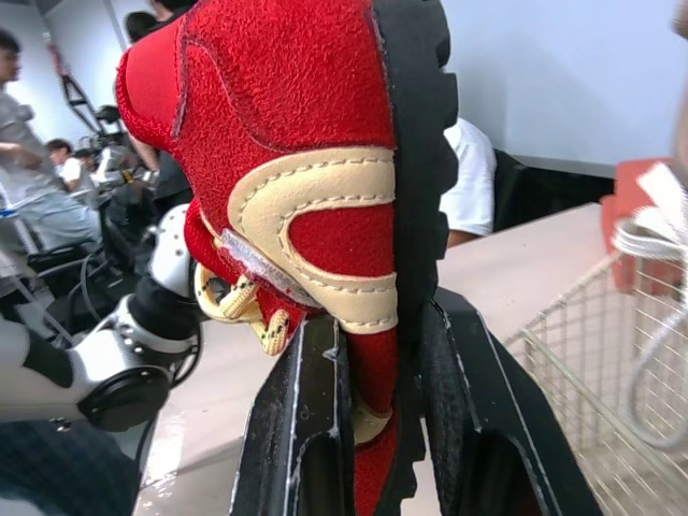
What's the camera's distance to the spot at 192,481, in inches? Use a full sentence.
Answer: Along the camera's viewing axis, the spot at 192,481 is 14.7 inches out.
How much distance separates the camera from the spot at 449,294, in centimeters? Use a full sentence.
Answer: In this image, the depth of the spot at 449,294 is roughly 8.6 centimeters.
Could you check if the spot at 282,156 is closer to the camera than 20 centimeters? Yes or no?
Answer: Yes
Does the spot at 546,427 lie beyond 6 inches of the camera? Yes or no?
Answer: No
